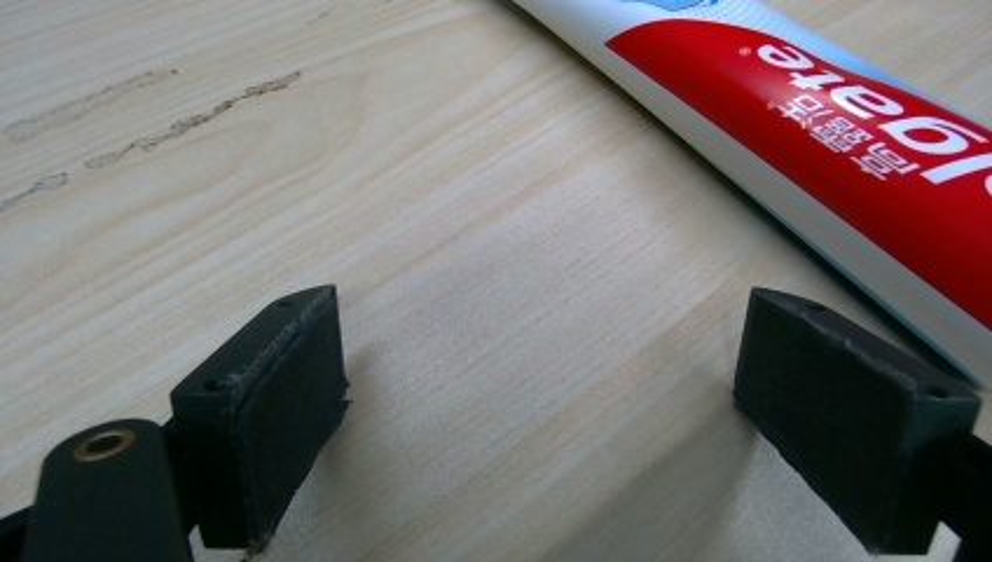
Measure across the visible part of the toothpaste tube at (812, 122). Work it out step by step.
Real span ≈ 3.7 cm
Endpoints: (753, 194), (863, 61)
Span in pixels = √((863 - 753)² + (194 - 61)²) = 173 px
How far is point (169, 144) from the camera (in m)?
0.134
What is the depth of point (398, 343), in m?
0.108
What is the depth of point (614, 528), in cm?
9.2
